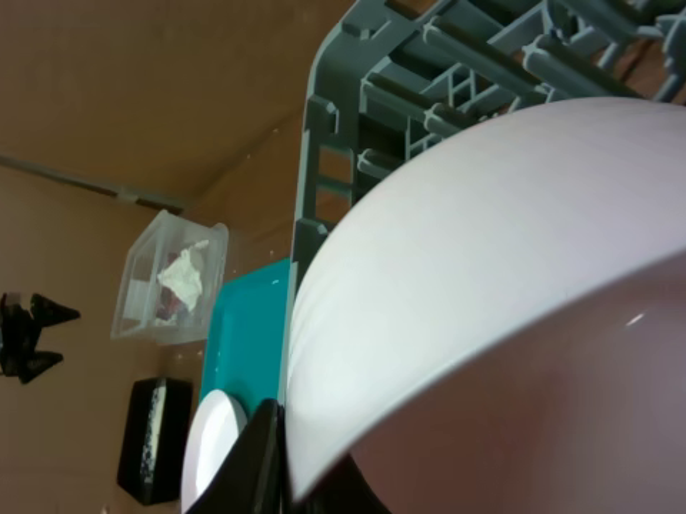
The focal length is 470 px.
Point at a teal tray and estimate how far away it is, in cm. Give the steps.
Pixel: (250, 309)
Endpoints: (238, 400), (254, 271)
Span in pixels = sqrt((254 - 238)^2 + (400 - 271)^2) = 130 px
Real span: about 15.8 cm
Distance = focal length * real span / span in pixels = 470 * 15.8 / 130 = 57.1 cm
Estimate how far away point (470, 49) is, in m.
0.26
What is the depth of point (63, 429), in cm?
107.0
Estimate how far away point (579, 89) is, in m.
0.18
